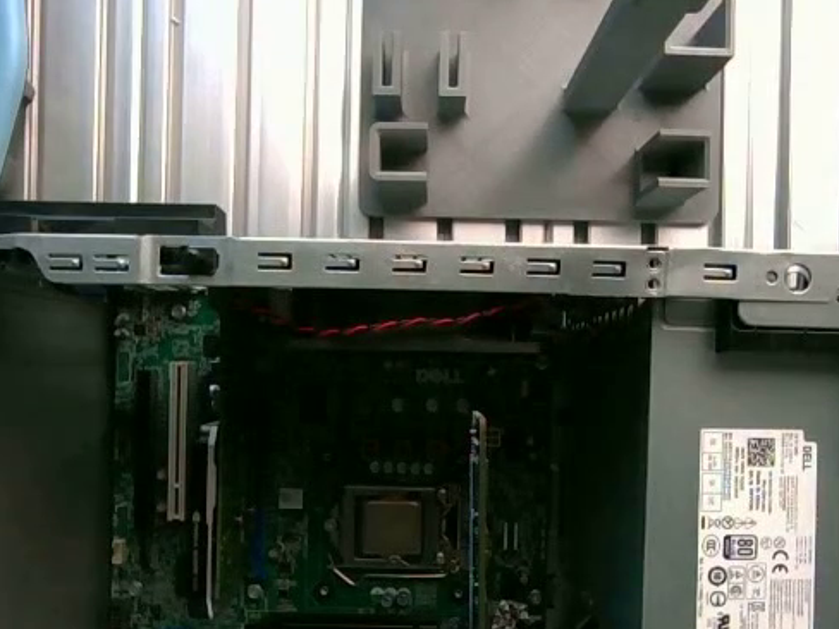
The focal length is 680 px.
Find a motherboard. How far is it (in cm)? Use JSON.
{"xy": [327, 521], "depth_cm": 37.9}
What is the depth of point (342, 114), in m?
0.391
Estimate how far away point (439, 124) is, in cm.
38.8
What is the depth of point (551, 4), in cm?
38.8
